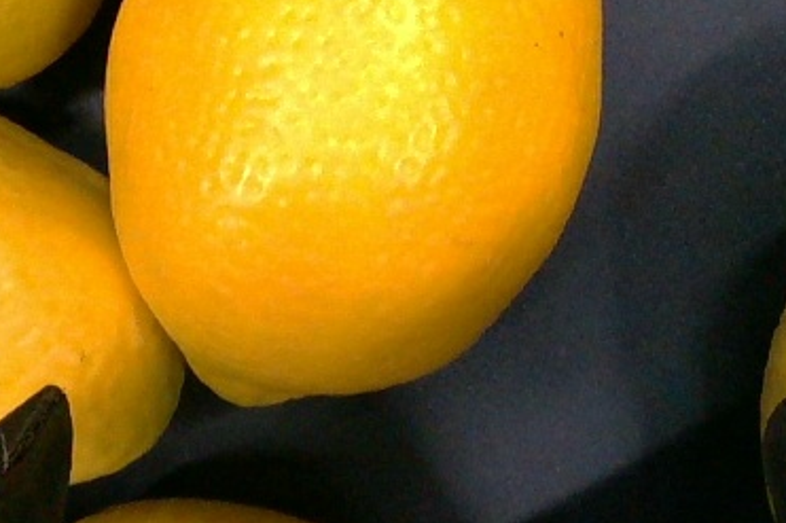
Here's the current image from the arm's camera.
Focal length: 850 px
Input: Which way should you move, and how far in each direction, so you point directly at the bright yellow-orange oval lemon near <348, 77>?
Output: left 8 millimetres / up 40 millimetres
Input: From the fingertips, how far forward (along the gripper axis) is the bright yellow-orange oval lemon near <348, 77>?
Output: about 8 millimetres
